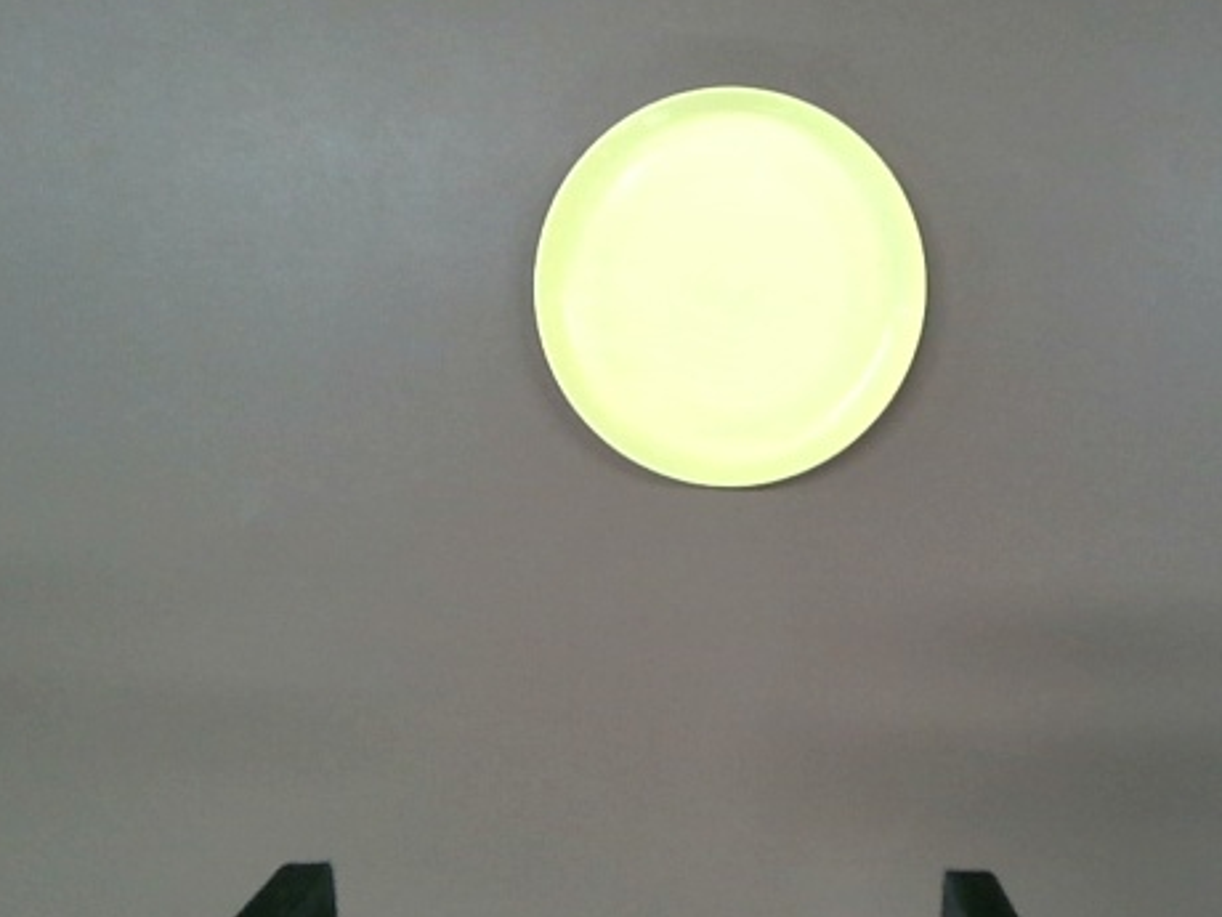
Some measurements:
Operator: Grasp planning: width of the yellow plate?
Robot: 185 mm
